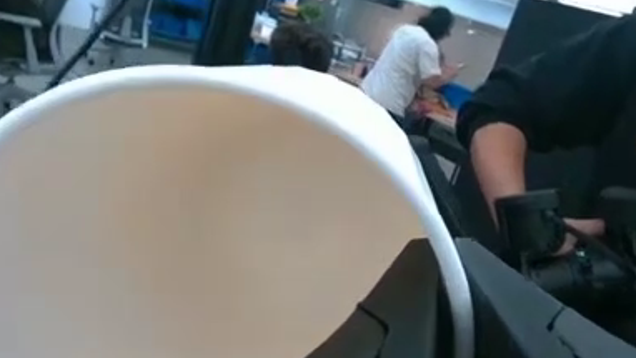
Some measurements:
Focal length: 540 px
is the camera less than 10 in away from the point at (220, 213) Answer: Yes
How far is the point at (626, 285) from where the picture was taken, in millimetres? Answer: Close to 472 mm.
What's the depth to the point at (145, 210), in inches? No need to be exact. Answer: Roughly 6 in from the viewpoint.
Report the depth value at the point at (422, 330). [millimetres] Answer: It's 67 mm away.
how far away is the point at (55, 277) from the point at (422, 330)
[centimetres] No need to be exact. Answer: Looks like 10 cm.
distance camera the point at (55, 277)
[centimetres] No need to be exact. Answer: About 13 cm from the camera.
